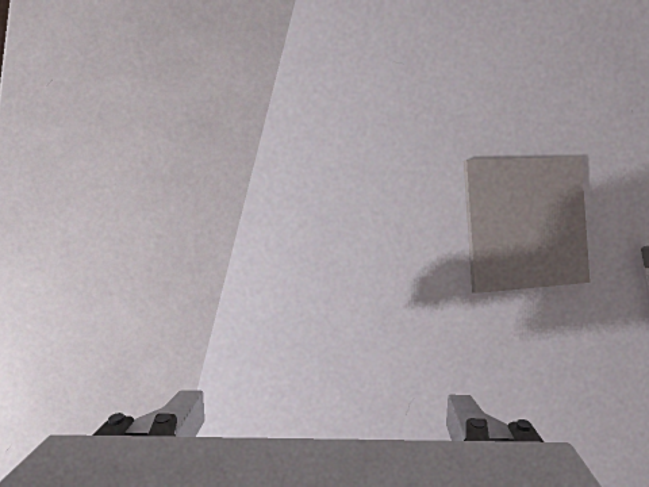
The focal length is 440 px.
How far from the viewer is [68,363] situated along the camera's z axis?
9.21 inches

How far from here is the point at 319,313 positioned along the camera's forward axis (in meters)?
0.251

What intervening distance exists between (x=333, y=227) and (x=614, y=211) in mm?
194

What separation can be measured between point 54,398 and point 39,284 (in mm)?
58

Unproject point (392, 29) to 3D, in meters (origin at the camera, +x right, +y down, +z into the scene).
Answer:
(0.042, -0.129, 0.262)

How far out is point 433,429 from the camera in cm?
25.9

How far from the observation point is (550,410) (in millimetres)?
271

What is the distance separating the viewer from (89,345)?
0.773 feet

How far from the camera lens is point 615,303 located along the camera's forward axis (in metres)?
0.280

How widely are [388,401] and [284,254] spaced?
4.15 inches

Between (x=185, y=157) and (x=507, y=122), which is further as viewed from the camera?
(x=507, y=122)

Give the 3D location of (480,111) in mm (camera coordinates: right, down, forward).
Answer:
(99, -83, 269)

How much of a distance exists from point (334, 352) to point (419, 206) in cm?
10.0

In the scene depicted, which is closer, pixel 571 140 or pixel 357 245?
pixel 357 245

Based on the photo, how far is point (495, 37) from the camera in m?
0.272

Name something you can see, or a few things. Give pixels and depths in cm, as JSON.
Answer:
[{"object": "tile", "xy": [526, 223], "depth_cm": 26.7}]

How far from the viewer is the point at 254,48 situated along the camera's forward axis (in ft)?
0.825

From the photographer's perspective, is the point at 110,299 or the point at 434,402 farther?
the point at 434,402
